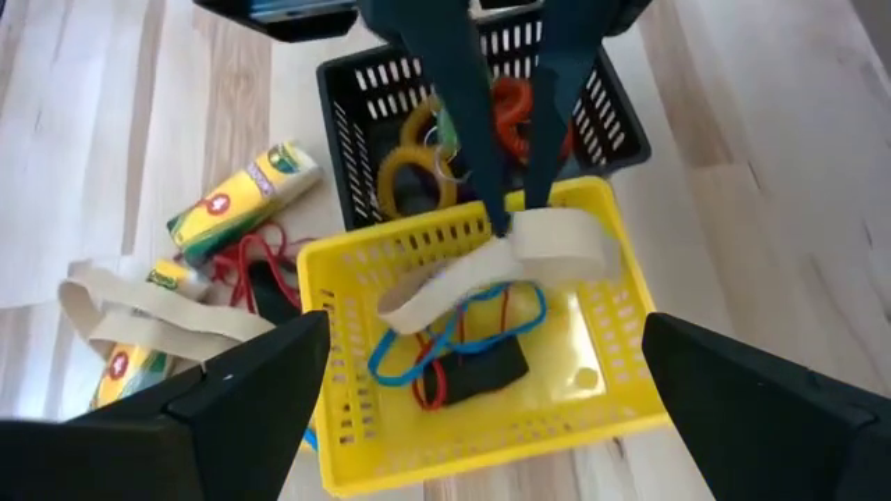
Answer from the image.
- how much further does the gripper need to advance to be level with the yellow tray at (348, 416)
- About 3.0 inches.
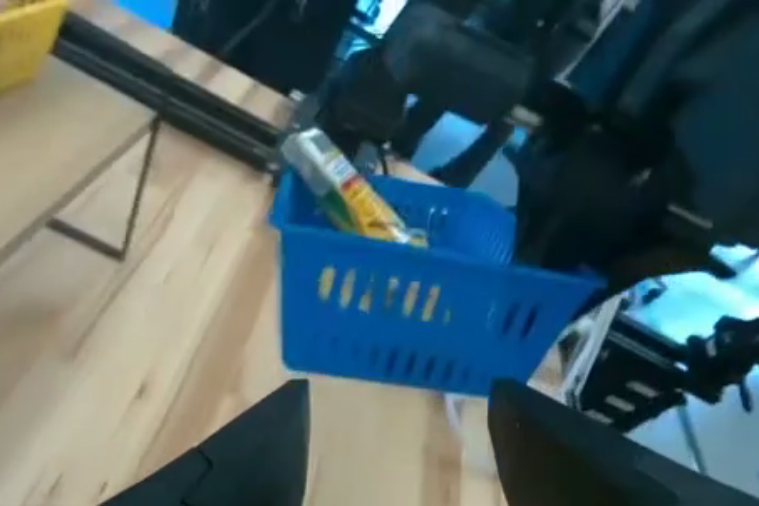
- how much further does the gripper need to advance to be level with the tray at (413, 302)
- About 3.0 inches.
